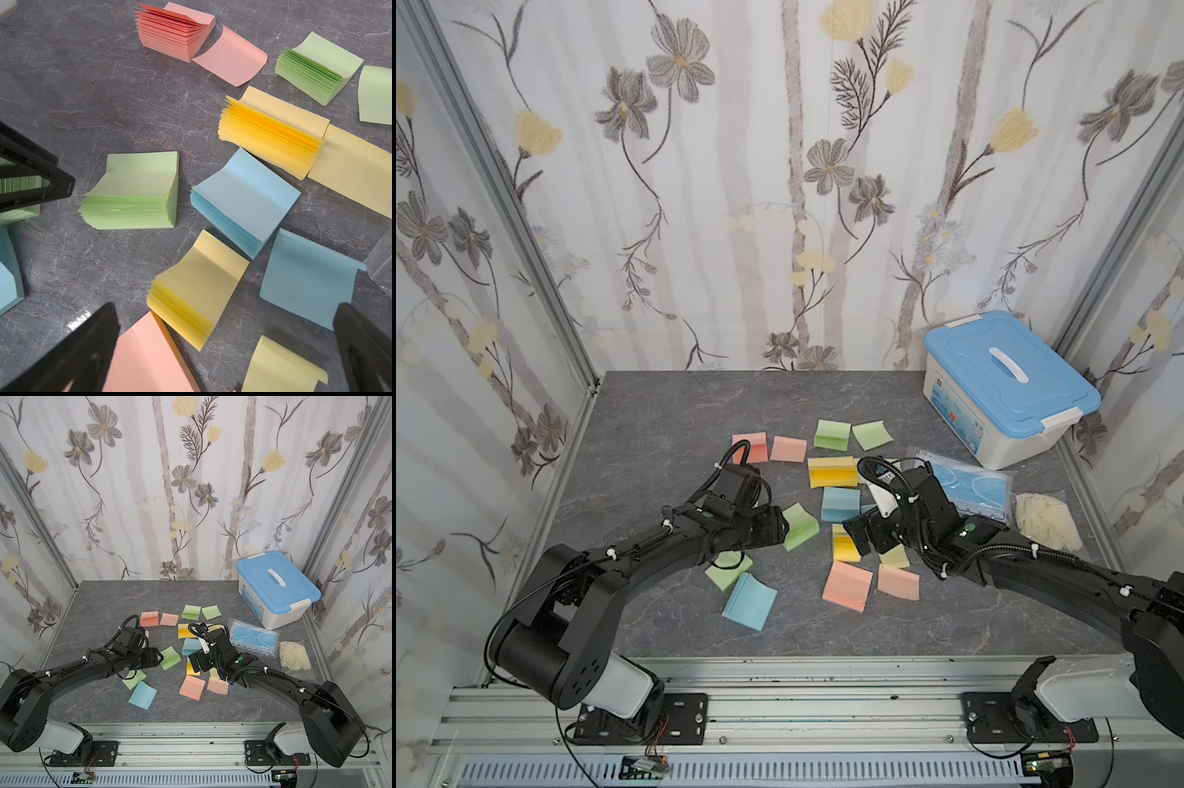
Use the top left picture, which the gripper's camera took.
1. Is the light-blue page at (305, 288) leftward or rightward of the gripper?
Right.
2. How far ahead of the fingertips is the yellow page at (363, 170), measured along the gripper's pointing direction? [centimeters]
15.8 cm.
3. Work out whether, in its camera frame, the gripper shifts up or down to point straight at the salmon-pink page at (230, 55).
Up.
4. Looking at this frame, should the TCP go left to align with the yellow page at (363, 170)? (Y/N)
N.
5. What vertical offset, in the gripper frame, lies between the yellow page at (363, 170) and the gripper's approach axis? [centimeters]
Up: 0.1 cm.
